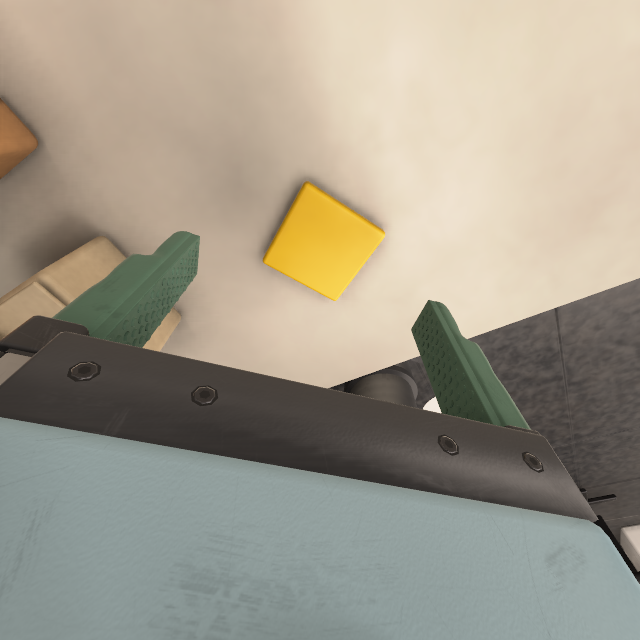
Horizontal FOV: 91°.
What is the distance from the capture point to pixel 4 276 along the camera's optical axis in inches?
10.51

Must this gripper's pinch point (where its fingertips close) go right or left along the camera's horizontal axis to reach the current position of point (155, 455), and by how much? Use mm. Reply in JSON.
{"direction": "left", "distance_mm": 22}

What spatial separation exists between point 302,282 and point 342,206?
0.067m

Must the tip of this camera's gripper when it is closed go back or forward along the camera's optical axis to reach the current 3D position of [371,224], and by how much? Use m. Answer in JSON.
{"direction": "forward", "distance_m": 0.075}

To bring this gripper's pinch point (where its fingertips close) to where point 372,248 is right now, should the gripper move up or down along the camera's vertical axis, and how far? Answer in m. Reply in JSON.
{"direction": "up", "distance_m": 0.038}

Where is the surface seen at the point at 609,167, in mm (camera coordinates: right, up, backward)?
(194, 102, -210)

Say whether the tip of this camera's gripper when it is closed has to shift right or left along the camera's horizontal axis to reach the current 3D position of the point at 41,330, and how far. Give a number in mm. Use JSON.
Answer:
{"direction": "left", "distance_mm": 60}

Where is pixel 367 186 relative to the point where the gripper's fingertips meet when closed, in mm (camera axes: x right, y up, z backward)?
(36, 78, -68)

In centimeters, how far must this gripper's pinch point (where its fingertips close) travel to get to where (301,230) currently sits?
9.2

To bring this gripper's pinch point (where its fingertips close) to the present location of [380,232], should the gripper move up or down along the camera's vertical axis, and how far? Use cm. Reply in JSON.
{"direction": "up", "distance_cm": 4.8}

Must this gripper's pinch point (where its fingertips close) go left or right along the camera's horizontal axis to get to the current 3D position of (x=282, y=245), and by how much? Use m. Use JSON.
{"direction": "left", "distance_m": 0.026}

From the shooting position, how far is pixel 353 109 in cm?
19.4

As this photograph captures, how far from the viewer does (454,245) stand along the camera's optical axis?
0.243 meters

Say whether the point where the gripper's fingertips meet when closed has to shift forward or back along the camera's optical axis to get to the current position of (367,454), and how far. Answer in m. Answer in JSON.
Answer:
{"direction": "back", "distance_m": 0.094}

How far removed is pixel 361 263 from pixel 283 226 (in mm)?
65

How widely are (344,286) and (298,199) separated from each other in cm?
7.7

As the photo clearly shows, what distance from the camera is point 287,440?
0.182 ft

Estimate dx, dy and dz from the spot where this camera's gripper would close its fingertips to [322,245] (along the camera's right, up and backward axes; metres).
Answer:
(0.004, 0.040, -0.083)

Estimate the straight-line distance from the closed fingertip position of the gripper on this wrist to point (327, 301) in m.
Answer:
0.124

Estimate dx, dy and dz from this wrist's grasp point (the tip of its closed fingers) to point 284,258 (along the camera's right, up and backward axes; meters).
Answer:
(-0.025, 0.031, -0.090)
